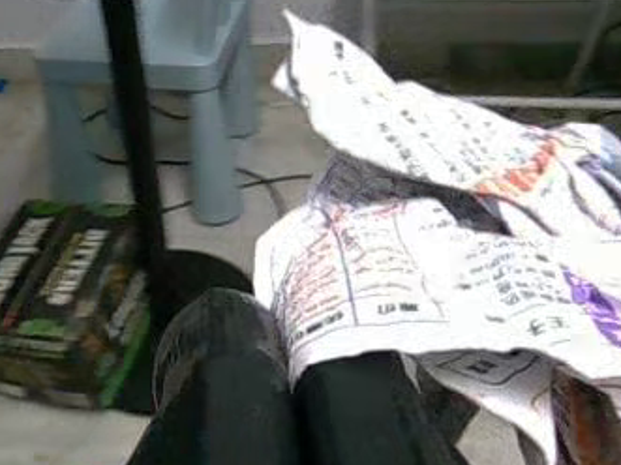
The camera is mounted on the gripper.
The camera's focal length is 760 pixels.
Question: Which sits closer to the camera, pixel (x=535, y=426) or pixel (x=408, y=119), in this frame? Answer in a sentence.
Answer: Pixel (x=535, y=426) is closest.

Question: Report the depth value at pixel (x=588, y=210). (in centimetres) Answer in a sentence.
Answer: Pixel (x=588, y=210) sits about 12.6 cm away.

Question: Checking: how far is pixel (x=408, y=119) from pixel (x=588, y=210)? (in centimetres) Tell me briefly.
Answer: Roughly 3.2 cm.

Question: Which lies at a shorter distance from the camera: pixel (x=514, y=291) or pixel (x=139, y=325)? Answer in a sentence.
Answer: Pixel (x=514, y=291) is in front.

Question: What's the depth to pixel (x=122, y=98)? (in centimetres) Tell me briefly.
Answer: 78.8 cm, roughly.

